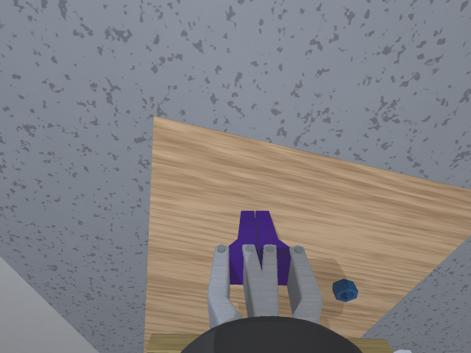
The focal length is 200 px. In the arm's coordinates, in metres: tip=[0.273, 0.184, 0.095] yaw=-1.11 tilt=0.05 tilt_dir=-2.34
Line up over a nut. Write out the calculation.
Nut: pixel (343, 287)
Spot straight below the gripper: (253, 211)
Gap right in the picture: about 0.087 m
Gap up in the picture: about -0.085 m
Picture right, in the arm's axes = (cos(yaw), sin(yaw)) = (cos(-1.11), sin(-1.11)) = (0.445, -0.896)
Picture up, in the arm's axes = (-sin(yaw), cos(yaw)) = (0.896, 0.445)
Move = gap right * picture right + gap up * picture up = 0.087 * (0.445, -0.896) + (-0.085) * (0.896, 0.445) = (-0.037, -0.116) m
Target = tip + move = (0.273, 0.184) + (-0.037, -0.116) = (0.236, 0.068) m
Distance to move = sqrt((-0.037)^2 + (-0.116)^2) = 0.122 m
Lined up already (within 0.02 m)? 0.122 >= 0.02, so no
